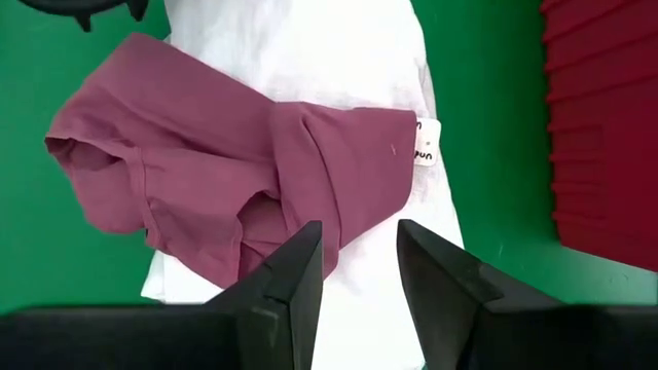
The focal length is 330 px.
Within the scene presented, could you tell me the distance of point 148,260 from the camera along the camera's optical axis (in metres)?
0.275

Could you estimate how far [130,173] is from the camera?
186mm

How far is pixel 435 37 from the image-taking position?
1.080 ft

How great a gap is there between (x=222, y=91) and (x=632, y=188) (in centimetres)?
34.2

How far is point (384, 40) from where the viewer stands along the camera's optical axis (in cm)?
24.9

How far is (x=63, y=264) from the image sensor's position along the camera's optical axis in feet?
0.857

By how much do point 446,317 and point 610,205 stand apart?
324 mm

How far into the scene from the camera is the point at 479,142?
0.344 metres

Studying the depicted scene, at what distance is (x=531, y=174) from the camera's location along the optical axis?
14.15 inches

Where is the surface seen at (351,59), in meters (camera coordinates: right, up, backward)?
(0.016, 0.094, -0.246)

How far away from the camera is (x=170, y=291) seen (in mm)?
238

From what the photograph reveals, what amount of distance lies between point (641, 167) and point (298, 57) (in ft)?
0.955

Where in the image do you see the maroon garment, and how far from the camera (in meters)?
[206,176], 0.192 meters

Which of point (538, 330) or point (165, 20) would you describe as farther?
point (165, 20)

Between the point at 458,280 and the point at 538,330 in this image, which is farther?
the point at 458,280

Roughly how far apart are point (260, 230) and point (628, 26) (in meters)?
0.337

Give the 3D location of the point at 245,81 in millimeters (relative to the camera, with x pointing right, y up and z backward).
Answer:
(-60, 74, -234)

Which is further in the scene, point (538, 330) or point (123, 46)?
point (123, 46)
